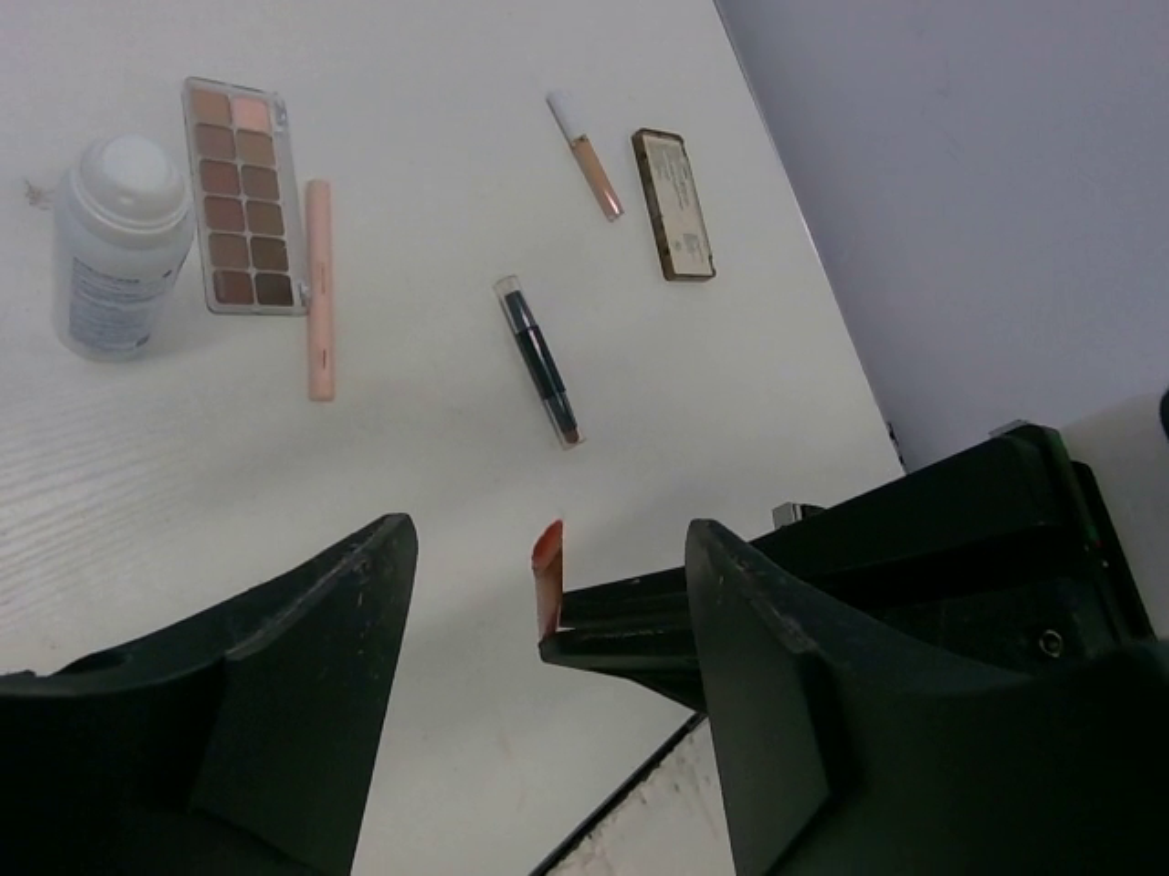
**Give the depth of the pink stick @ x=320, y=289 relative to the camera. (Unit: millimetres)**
400 millimetres

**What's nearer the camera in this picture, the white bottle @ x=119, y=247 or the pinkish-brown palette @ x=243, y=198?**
the white bottle

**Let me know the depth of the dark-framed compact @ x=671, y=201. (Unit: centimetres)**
58.7 centimetres

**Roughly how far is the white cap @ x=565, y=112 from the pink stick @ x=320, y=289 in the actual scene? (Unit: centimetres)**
25.9 centimetres

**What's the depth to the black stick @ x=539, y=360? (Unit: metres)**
0.477 metres

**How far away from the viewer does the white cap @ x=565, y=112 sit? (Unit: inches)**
21.4 inches

